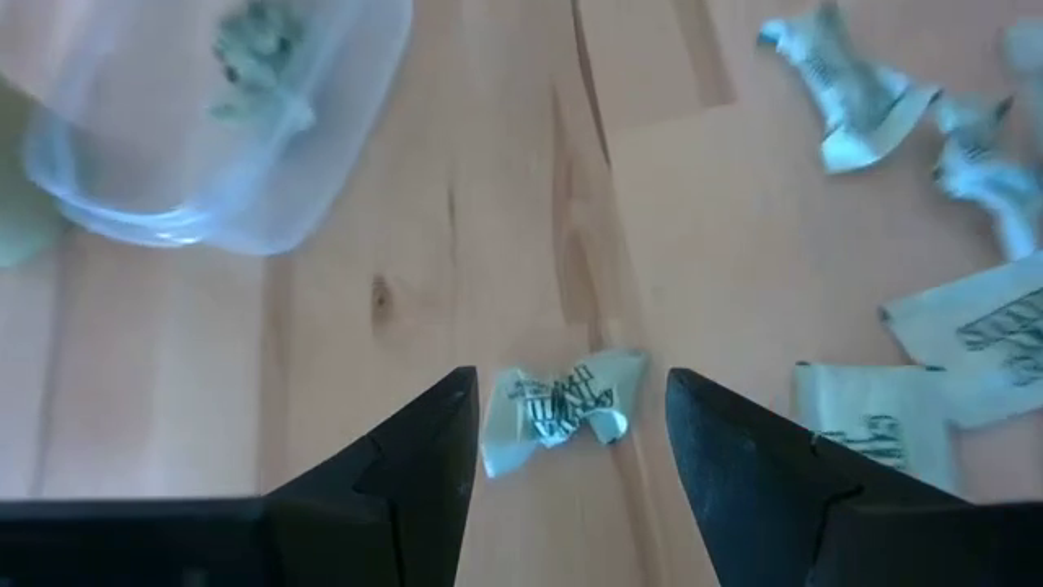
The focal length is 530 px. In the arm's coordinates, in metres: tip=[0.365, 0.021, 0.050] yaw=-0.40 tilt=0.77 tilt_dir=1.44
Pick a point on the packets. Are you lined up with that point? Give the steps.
Packets: pixel (554, 413)
Going straight down, the gripper lands at: (598, 419)
Gap right in the image ≈ -0.012 m
Gap up in the image ≈ 0.002 m
Image right, in the arm's axes = (cos(yaw), sin(yaw)) = (cos(-0.40), sin(-0.40)) = (0.921, -0.389)
Image up, in the arm's axes = (-sin(yaw), cos(yaw)) = (0.389, 0.921)
Move = gap right · image right + gap up · image up = -0.012 · (0.921, -0.389) + 0.002 · (0.389, 0.921) = (-0.010, 0.007) m
New position = tip + move = (0.365, 0.021) + (-0.010, 0.007) = (0.355, 0.028) m
Distance to move = √((-0.010)² + 0.007²) = 0.012 m
Lined up (within 0.02 m)? 0.012 < 0.02, so yes
